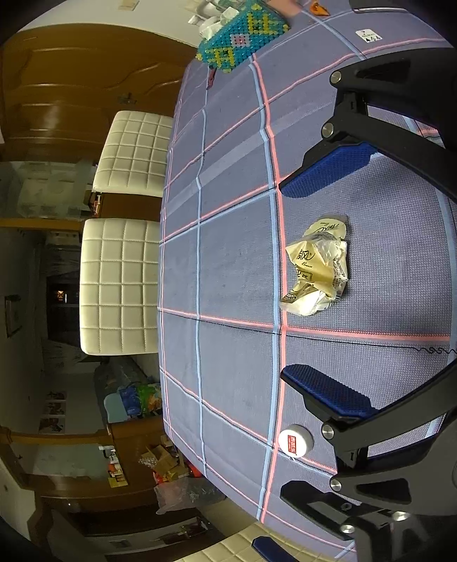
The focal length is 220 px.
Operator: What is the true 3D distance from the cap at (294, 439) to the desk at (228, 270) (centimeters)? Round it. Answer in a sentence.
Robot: The distance is about 22 cm.
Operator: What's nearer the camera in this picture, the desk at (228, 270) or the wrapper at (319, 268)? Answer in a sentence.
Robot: The wrapper is nearer.
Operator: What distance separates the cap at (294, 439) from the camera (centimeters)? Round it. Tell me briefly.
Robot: 17 cm, roughly.
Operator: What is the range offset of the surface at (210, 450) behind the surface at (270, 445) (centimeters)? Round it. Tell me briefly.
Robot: Roughly 10 cm farther from the camera.
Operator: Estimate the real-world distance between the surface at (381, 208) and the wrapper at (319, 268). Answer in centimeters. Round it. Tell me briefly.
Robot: Around 8 cm.
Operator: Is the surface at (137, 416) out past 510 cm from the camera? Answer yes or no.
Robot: no
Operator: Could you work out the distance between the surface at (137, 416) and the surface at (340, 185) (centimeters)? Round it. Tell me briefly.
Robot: About 277 cm apart.
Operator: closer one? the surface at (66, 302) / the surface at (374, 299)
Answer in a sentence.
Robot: Pretty sure it's the surface at (374, 299).
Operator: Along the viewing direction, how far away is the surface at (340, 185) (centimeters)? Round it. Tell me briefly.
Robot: About 16 cm from the camera.
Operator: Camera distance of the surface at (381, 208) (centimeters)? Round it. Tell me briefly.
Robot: Somewhere near 13 cm.
